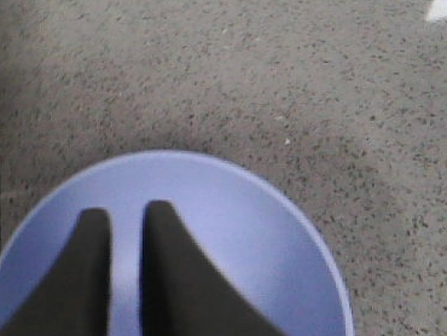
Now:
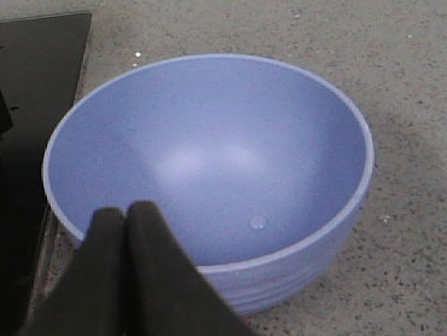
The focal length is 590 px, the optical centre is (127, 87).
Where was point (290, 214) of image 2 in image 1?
hidden
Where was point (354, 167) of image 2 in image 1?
[333, 334]
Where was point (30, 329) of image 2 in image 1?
on the gripper
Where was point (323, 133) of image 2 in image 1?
[290, 255]
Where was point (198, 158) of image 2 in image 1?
hidden
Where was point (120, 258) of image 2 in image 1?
on the gripper
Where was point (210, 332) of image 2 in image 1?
on the gripper
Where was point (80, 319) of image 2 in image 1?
on the gripper
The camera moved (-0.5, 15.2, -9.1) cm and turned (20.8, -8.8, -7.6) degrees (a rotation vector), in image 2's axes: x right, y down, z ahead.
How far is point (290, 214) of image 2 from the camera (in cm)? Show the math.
Match in image 1: hidden, so can't triangulate
Depth ≈ 31.2 cm
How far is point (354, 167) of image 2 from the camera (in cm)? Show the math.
Match in image 1: (333, 334)
Lens distortion: small
Corrected for the turn = (333, 334) rotated by (-20.8, 8.8, 7.6) degrees = (457, 731)
Parallax in y = 731 − 167 = 564 px
Pixels from centre = 731 − 87 = 644 px
Depth = (focal length × move down − pixels from centre × move ahead) ÷ parallax = (590 × 15.2 − 644 × (-9.1)) ÷ 564 = (8968 − (-5860.4)) ÷ 564 = 14828.4 ÷ 564 = 26.3 cm
